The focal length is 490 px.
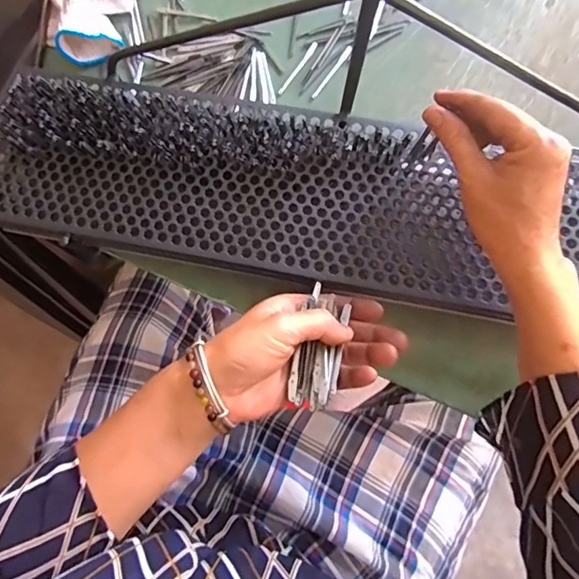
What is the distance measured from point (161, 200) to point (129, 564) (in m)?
0.252

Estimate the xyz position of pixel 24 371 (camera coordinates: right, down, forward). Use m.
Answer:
(-0.620, 0.185, 1.145)

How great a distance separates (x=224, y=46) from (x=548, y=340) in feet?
1.301

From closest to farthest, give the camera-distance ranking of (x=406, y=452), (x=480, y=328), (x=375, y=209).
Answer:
(x=375, y=209) → (x=480, y=328) → (x=406, y=452)

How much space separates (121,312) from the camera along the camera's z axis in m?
0.531

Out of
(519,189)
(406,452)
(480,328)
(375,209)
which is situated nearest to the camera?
(519,189)

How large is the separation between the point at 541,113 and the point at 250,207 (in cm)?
30.8

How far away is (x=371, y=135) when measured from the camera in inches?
15.52

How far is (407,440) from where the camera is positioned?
0.514 m

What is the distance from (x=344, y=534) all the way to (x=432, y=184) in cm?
31.0

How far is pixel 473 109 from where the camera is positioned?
32.0 centimetres

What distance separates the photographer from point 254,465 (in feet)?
1.532

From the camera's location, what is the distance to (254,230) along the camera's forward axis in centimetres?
39.2

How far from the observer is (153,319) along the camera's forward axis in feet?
1.720

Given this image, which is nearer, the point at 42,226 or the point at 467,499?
the point at 42,226

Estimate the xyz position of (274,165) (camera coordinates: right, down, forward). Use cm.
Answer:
(-1.3, -10.4, 39.4)

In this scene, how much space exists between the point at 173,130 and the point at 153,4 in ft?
0.674

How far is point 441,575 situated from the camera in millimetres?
495

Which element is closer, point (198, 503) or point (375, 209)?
point (375, 209)

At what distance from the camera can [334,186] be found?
0.396m

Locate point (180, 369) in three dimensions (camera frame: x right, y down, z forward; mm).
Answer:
(-72, 50, 324)

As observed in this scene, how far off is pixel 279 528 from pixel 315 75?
17.26 inches
